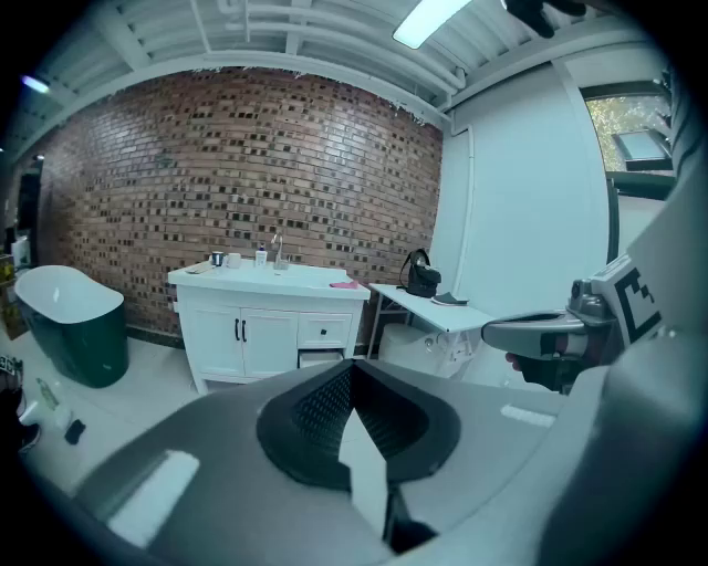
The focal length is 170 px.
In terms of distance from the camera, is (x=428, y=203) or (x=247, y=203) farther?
(x=428, y=203)

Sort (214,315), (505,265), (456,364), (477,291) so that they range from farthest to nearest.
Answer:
(477,291) → (505,265) → (456,364) → (214,315)

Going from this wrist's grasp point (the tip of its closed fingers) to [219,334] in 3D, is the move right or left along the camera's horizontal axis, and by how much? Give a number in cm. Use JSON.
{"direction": "left", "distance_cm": 71.1}

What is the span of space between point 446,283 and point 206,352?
1.860 m

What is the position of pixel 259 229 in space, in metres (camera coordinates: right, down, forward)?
(-0.676, -0.362, 1.075)

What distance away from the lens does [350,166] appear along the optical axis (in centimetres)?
118.0

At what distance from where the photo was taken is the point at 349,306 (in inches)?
36.08

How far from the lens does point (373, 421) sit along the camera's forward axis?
0.083 metres

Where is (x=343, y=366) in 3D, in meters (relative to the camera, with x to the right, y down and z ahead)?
(-0.007, 0.054, 0.097)

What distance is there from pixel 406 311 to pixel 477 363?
77.0cm

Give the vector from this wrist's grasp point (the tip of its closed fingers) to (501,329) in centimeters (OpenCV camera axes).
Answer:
(14.0, -0.3, 2.2)

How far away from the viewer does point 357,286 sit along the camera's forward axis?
1003mm

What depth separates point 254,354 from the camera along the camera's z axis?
31.54 inches

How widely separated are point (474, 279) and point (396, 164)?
3.910ft

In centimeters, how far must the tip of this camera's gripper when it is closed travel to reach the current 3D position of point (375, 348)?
164.2

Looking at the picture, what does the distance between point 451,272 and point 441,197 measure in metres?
0.795

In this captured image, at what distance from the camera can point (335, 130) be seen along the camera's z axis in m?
1.065

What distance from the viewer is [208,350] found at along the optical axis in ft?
2.315

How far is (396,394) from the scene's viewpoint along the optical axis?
68 mm

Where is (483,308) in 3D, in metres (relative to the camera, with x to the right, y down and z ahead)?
(0.975, 0.218, 1.065)

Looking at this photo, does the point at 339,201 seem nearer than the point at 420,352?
No

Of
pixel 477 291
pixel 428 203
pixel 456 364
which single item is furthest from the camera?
pixel 428 203

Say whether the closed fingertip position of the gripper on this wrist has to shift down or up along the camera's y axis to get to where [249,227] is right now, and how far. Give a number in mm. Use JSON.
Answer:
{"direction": "up", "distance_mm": 430}

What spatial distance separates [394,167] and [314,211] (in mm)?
826

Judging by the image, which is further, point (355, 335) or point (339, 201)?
point (339, 201)

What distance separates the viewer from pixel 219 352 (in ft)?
2.393

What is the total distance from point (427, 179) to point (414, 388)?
1869 millimetres
